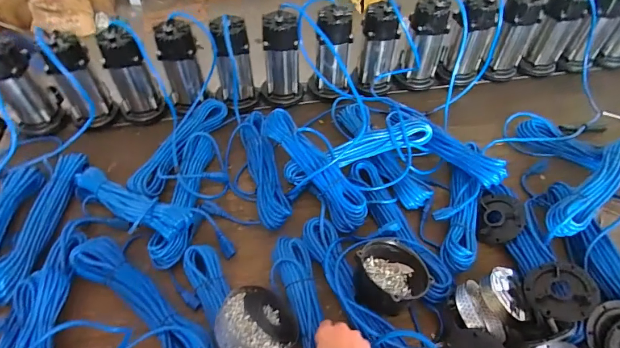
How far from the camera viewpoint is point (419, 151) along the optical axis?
37.42 inches

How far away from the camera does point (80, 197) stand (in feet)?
2.81

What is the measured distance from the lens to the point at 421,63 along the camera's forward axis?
3.647 ft

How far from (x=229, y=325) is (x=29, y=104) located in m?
0.83

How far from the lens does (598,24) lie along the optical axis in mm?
1109

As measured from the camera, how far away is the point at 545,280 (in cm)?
69.1

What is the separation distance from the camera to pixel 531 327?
2.110 feet

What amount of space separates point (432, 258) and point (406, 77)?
60.7 centimetres

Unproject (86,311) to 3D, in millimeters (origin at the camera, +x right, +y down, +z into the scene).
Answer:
(-421, 259, 692)

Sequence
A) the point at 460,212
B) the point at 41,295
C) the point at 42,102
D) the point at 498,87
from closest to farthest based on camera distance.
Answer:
the point at 41,295, the point at 460,212, the point at 42,102, the point at 498,87

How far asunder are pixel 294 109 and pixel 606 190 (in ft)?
2.59

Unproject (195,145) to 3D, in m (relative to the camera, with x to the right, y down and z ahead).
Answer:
(-0.281, -0.068, 0.926)

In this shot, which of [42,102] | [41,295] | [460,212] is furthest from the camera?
[42,102]

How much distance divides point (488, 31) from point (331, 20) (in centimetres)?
44.9

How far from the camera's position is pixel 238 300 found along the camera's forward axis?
640 millimetres

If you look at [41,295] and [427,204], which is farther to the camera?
[427,204]

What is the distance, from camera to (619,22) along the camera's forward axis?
45.30 inches

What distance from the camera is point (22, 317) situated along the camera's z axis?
0.62 metres

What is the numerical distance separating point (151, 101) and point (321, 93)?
0.47 m

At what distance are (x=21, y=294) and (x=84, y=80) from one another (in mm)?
536

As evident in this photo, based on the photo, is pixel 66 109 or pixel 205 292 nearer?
pixel 205 292

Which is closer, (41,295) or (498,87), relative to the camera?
(41,295)

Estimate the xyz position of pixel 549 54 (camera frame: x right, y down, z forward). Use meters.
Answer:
(0.724, -0.359, 1.168)
